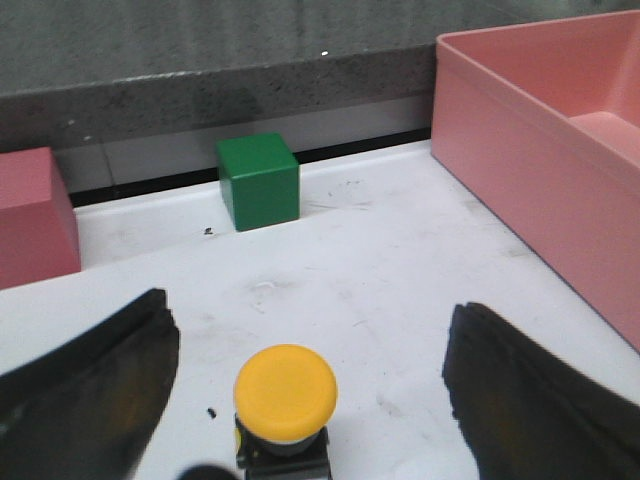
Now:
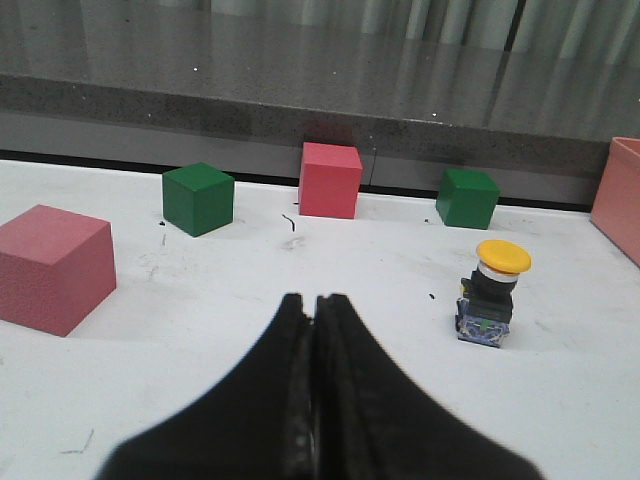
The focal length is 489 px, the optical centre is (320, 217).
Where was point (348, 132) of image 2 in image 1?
[26, 125]
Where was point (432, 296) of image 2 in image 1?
[212, 413]
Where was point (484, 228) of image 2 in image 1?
[295, 218]
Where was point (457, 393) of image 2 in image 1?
out of view
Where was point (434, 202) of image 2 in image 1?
[219, 188]
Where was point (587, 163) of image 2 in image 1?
[412, 79]
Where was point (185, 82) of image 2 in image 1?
out of view
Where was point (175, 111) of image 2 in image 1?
out of view
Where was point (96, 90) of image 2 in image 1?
out of view
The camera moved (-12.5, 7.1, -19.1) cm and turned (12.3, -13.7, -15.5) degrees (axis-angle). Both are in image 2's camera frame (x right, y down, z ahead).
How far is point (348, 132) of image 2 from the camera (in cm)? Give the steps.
In image 1: (26, 125)
Lens distortion: small
Without the rotation = (26, 125) rotated by (-12.3, 13.7, 15.5) degrees = (189, 183)
Parallax in x = 189 − 348 = -159 px
Pixels from centre = 189 − 320 = -131 px
Depth = (focal length × move right − pixels from centre × move ahead) ÷ parallax = (489 × (-12.5) − (-131) × (-19.1)) ÷ (-159) = (-6112.5 − 2502.1) ÷ (-159) = -8614.6 ÷ (-159) = 54.2 cm
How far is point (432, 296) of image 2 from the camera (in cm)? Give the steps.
In image 1: (212, 413)
Lens distortion: small
Without the rotation = (212, 413) rotated by (-12.3, 13.7, 15.5) degrees = (258, 512)
Parallax in y = 512 − 296 = 216 px
Pixels from centre = 512 − 217 = 295 px
Depth = (focal length × move down − pixels from centre × move ahead) ÷ parallax = (489 × 7.1 − 295 × (-19.1)) ÷ 216 = (3471.9 − (-5634.5)) ÷ 216 = 9106.4 ÷ 216 = 42.2 cm
